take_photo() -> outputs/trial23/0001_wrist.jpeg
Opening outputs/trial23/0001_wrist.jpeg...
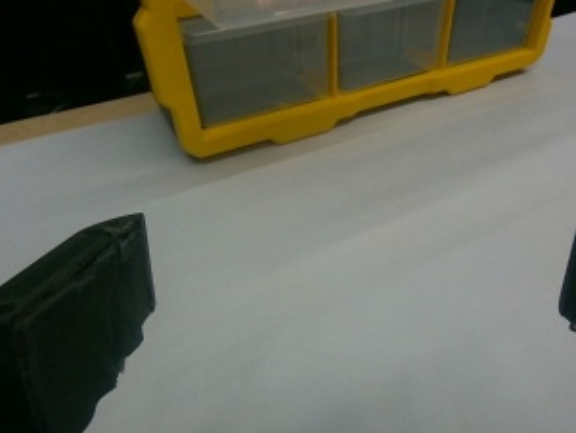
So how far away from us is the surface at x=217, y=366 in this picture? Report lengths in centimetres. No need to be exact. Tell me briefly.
Estimated at 20 cm.
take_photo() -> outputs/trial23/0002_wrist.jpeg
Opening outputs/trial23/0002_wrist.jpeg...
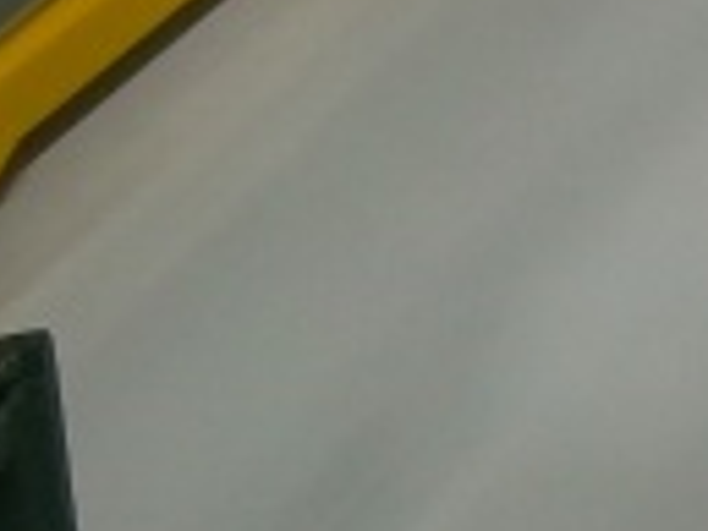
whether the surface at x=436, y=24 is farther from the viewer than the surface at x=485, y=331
yes
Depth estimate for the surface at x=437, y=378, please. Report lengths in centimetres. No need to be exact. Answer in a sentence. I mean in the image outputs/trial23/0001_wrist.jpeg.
It's 19 cm away.
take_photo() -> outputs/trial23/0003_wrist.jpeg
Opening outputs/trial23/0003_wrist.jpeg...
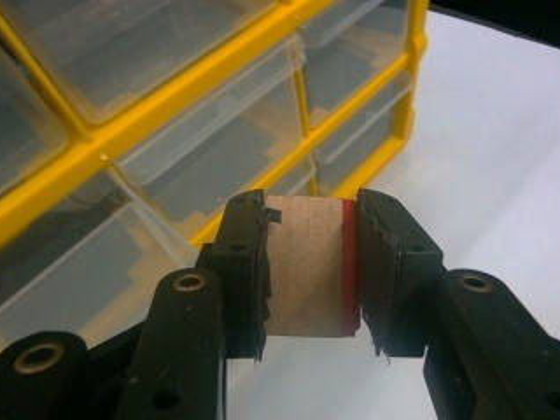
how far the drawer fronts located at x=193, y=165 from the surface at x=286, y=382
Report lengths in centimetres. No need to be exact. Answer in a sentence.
That's roughly 19 cm.
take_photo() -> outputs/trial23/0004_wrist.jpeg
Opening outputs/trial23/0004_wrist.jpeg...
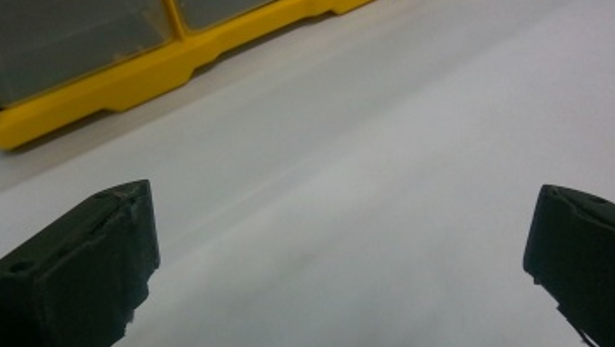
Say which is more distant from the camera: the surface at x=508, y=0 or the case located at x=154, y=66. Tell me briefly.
Looks like the surface at x=508, y=0.
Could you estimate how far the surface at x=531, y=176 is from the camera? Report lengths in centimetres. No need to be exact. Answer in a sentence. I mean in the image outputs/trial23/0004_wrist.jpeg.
I'd say 20 cm.
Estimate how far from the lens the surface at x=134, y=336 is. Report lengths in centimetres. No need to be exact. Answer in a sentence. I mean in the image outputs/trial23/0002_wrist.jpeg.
It's roughly 24 cm from the lens.
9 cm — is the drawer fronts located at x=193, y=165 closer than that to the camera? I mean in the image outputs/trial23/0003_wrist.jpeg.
no
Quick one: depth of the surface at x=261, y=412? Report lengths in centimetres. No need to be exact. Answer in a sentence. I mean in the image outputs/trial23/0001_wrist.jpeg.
The depth is 18 cm.
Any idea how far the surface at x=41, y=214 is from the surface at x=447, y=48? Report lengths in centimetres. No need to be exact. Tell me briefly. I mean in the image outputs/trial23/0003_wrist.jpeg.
Around 50 cm.
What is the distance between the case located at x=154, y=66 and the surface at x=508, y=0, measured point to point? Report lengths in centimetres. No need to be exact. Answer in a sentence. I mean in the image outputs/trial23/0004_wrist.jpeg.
I'd say 29 cm.
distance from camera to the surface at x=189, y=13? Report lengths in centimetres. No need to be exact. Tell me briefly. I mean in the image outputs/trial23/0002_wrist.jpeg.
About 30 cm from the camera.
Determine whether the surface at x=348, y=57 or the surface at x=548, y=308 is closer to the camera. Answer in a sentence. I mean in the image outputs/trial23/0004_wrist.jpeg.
The surface at x=548, y=308 is closest.
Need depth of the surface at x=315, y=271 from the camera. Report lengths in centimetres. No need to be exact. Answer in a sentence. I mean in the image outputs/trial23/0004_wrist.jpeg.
I'd say 17 cm.
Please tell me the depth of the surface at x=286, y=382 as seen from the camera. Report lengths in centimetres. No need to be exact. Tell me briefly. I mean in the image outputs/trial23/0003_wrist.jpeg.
29 cm.
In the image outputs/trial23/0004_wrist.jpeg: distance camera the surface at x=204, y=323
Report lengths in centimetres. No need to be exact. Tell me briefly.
16 cm, roughly.
